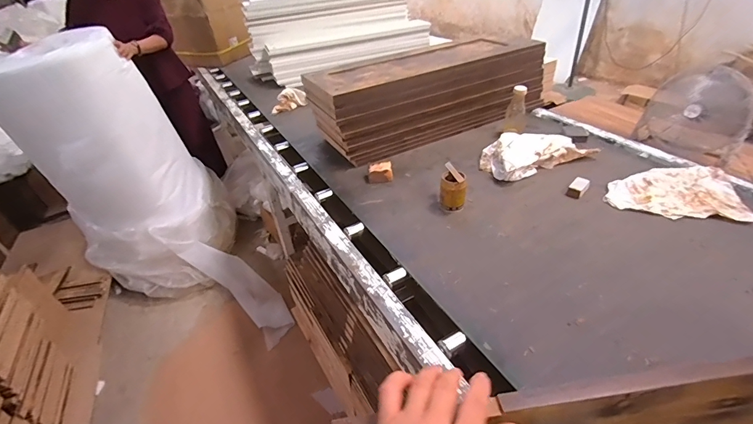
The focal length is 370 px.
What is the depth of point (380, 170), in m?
1.11
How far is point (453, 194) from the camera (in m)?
0.95
